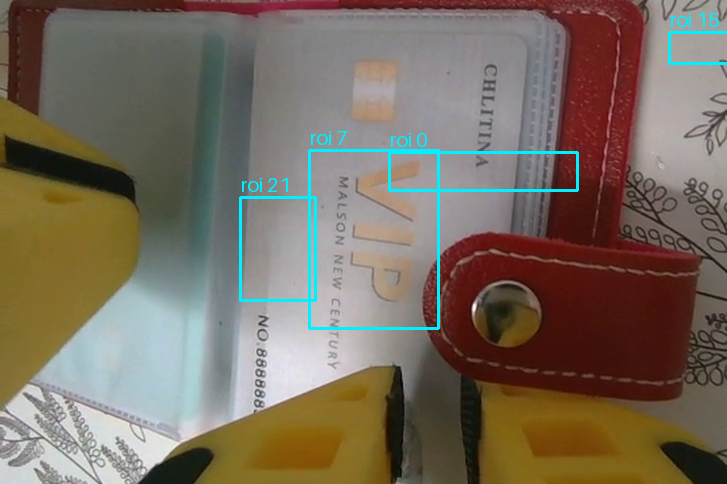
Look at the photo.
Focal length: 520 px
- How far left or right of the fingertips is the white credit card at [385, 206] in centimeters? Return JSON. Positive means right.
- {"right_cm": -0.9}
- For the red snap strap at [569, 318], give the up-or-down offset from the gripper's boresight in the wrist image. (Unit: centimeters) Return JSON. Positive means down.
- {"down_cm": -2.5}
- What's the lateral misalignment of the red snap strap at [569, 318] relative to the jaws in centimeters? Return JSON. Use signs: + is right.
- {"right_cm": 1.9}
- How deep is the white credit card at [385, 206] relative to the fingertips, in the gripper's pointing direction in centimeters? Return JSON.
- {"estimate_cm": 1.6}
